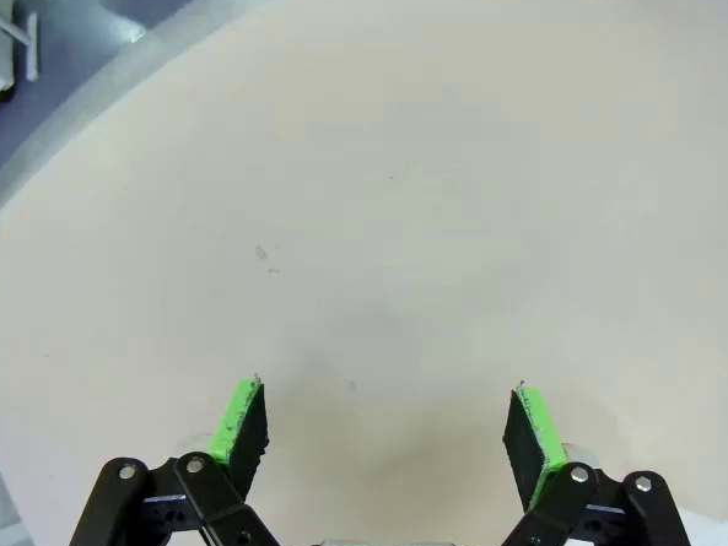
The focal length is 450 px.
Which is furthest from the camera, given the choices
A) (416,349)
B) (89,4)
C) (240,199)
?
(89,4)

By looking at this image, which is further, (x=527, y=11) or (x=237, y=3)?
(x=237, y=3)

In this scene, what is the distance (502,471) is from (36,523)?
371 millimetres

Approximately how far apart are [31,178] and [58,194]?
46 mm

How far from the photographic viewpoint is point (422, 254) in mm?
240

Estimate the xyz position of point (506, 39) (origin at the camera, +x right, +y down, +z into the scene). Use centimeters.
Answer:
(9.1, -15.0, 24.9)

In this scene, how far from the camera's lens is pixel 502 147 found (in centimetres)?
24.1

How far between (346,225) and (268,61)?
128 mm

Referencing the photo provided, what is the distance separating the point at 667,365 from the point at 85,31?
2.06m

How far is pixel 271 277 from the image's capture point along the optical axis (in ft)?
0.82

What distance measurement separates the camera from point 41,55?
1410 millimetres

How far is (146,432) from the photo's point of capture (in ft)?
0.82

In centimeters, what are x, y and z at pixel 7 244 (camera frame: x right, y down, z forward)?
(-30.1, -2.6, 29.1)

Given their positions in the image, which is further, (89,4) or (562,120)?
(89,4)

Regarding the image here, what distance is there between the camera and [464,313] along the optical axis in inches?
9.19

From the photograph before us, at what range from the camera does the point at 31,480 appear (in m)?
0.26

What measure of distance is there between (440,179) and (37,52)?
2.11m

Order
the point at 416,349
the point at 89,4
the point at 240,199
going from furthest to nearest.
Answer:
1. the point at 89,4
2. the point at 240,199
3. the point at 416,349

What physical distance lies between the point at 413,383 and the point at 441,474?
2.12 inches

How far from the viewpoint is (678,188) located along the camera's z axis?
0.731 feet

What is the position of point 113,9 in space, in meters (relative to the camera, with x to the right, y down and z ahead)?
(-1.006, -1.072, 1.370)

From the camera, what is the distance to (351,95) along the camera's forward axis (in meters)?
0.26
